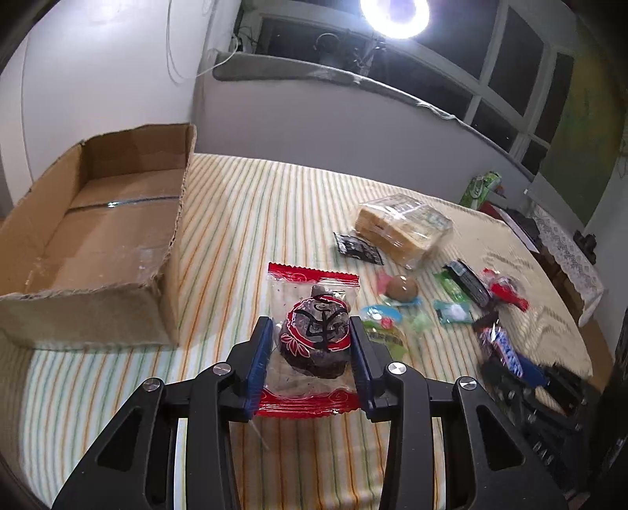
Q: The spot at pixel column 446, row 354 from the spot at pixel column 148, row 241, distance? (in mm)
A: around 257 mm
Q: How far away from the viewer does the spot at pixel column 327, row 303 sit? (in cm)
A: around 11.6 cm
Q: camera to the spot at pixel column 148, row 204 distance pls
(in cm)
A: around 20.0 cm
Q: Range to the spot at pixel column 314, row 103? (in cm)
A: around 61.2 cm
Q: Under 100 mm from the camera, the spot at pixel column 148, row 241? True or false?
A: false
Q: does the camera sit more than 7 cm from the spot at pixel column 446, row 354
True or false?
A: true
